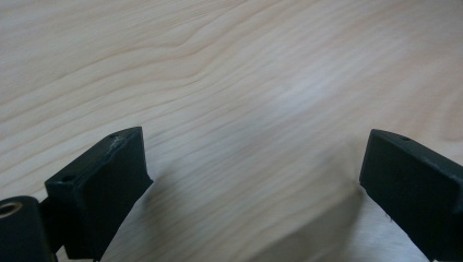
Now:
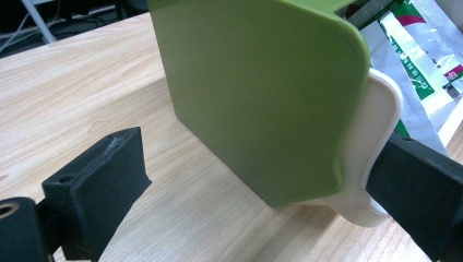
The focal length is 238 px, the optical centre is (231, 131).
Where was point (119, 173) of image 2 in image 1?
on the gripper
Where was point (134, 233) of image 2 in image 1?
out of view
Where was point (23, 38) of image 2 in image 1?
out of view
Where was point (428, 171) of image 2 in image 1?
on the gripper
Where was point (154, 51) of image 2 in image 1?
out of view
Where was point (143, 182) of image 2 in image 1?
on the gripper
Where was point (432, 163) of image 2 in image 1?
on the gripper
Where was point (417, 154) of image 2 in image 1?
on the gripper
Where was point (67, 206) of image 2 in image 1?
on the gripper
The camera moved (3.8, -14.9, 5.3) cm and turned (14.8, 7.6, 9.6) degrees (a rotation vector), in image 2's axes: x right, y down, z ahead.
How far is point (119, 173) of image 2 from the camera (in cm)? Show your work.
Same point in image 1: it moves with the camera, so can't triangulate
Estimated depth ~ 7.6 cm
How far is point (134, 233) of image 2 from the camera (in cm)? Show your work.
Same point in image 1: out of view, so can't triangulate
Estimated depth ~ 15.3 cm
